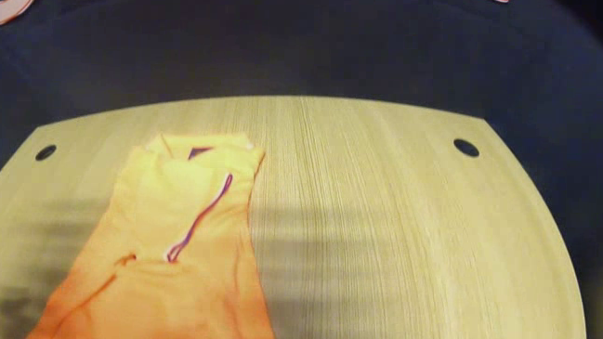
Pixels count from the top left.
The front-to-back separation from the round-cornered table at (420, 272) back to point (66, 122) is 0.267 m.
